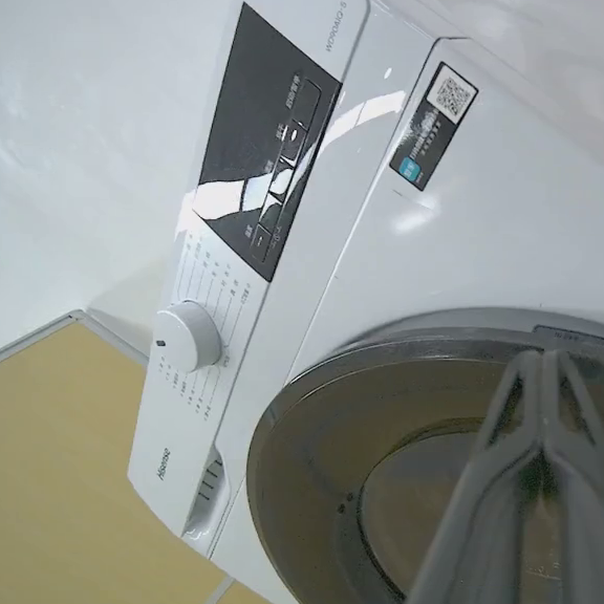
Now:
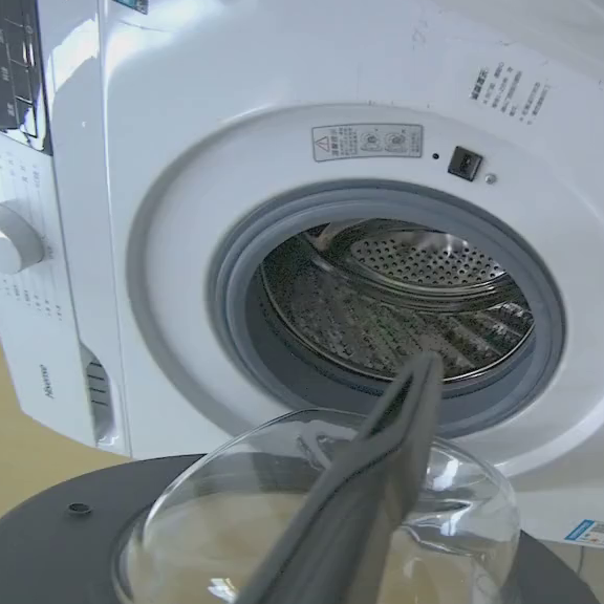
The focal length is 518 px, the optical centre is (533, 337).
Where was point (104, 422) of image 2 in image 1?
[200, 515]
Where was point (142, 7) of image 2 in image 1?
[420, 184]
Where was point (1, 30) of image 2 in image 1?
[271, 163]
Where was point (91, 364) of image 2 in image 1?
[214, 462]
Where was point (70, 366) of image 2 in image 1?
[193, 460]
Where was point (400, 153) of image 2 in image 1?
out of view
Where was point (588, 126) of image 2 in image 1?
out of view
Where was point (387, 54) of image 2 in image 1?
out of view
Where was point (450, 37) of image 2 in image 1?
out of view
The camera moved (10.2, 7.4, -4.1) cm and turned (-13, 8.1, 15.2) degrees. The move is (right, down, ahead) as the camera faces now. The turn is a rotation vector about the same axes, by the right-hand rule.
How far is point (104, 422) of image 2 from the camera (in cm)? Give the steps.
In image 1: (200, 515)
Lens distortion: too large to triangulate
Depth: about 57.8 cm
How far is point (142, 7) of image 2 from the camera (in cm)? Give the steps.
In image 1: (420, 184)
Lens distortion: too large to triangulate
Depth: about 30.2 cm
